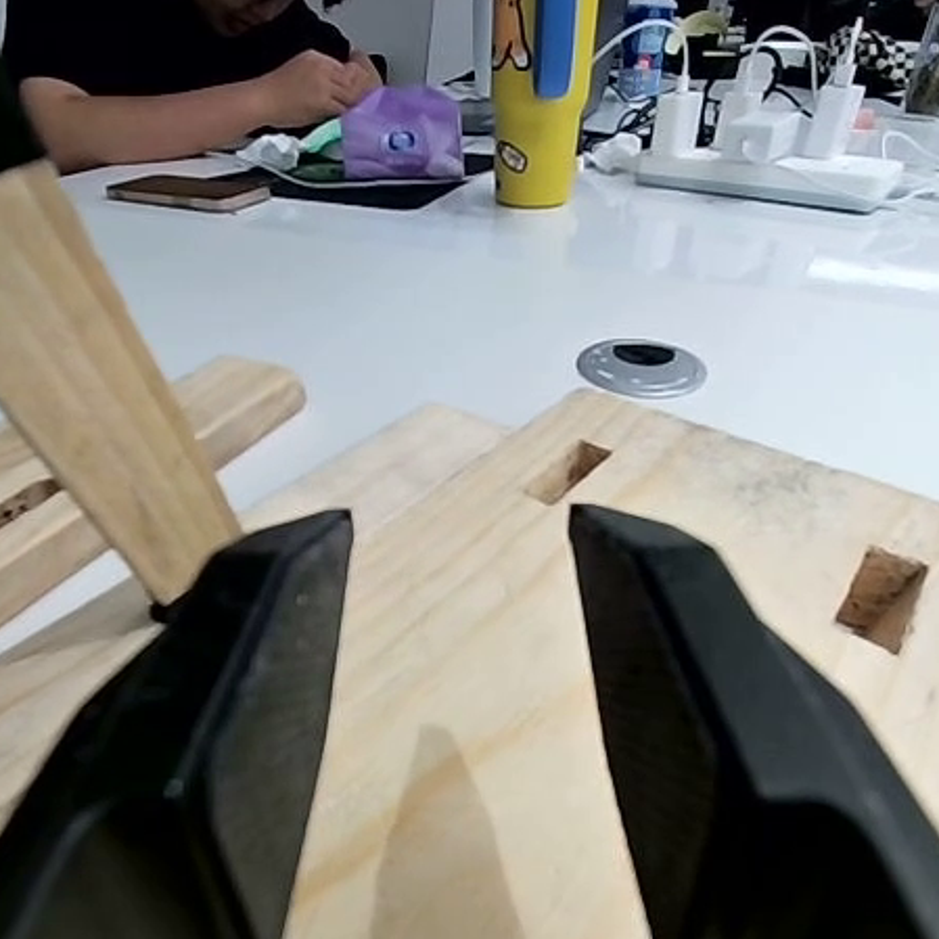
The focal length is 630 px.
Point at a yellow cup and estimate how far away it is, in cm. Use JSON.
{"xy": [542, 7], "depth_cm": 44.2}
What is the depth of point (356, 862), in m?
0.102
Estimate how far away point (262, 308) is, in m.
0.371
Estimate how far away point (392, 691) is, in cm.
12.7
